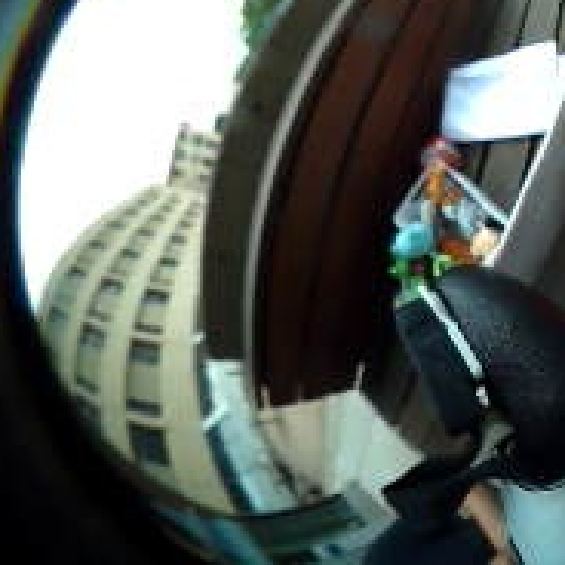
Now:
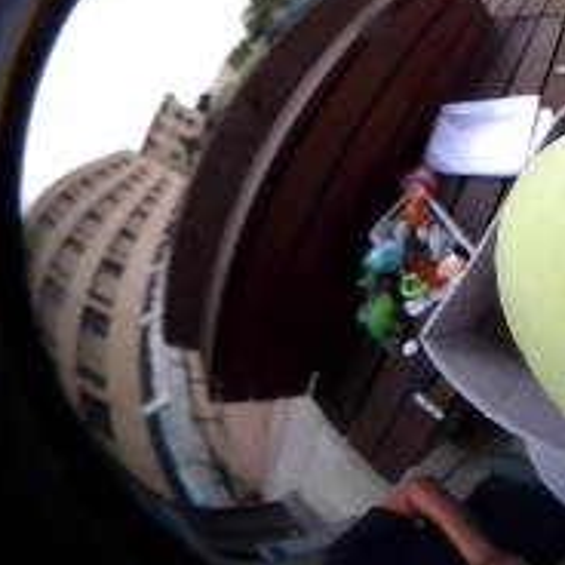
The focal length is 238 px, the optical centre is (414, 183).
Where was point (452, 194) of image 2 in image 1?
[476, 166]
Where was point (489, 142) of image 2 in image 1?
[509, 101]
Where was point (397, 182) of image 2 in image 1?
[416, 158]
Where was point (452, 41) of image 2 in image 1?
[450, 3]
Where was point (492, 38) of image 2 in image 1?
out of view
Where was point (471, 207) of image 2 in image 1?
[497, 177]
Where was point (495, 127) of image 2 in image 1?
[513, 83]
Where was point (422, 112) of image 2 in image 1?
[428, 85]
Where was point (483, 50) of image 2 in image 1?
[485, 7]
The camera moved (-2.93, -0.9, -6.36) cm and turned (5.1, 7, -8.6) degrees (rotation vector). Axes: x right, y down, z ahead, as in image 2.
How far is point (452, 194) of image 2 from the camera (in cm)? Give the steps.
Same point in image 1: (476, 166)
Lens distortion: small
Without the rotation = (476, 166) rotated by (-5.1, -7, 8.6) degrees = (446, 194)
Shift in x = 446 − 452 = -6 px, too small to triangulate
Depth by eye ≈ 89.8 cm
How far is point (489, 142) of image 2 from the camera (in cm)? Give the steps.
Same point in image 1: (509, 101)
Lens distortion: too large to triangulate
Depth by eye ≈ 89.3 cm
